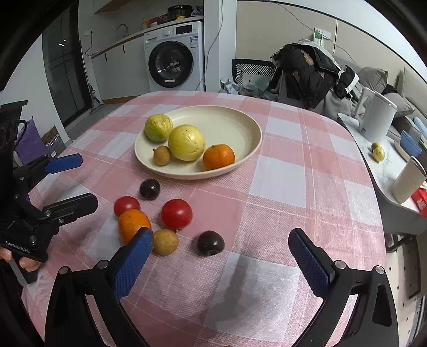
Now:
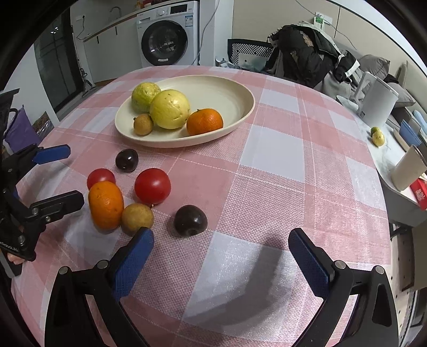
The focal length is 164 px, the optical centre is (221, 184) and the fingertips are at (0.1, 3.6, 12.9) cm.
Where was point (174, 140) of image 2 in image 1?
[193, 174]
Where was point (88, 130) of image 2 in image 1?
[105, 154]
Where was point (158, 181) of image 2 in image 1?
[182, 210]
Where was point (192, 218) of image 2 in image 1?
[213, 242]
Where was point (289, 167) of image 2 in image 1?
[292, 195]
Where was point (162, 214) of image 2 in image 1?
[185, 238]
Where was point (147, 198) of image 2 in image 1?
[173, 225]
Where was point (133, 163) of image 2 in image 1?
[156, 192]
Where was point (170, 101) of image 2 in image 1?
[188, 136]
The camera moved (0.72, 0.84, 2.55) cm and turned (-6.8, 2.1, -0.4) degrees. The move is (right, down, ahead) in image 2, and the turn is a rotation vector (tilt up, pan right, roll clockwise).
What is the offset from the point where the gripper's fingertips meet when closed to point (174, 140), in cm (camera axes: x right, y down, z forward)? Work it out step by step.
Same point in image 1: (193, 174)
Lens distortion: too large to triangulate
Depth ≈ 13.6 cm
Right of the camera ≈ -4.1 cm
Down from the camera ≈ -3.9 cm
From the fingertips = (right, down, depth) - fingertips = (-4.1, -3.9, 13.6) - (0.1, 3.6, 12.9) = (-4.2, -7.5, 0.7) cm
Between the fingers? no
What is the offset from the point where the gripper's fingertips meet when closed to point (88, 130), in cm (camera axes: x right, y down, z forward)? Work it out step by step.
Same point in image 1: (105, 154)
Lens distortion: too large to triangulate
Depth ≈ 19.5 cm
Right of the camera ≈ -22.3 cm
Down from the camera ≈ -9.1 cm
From the fingertips = (right, down, depth) - fingertips = (-22.3, -9.1, 19.5) - (0.1, 3.6, 12.9) = (-22.4, -12.7, 6.6) cm
Between the fingers? no
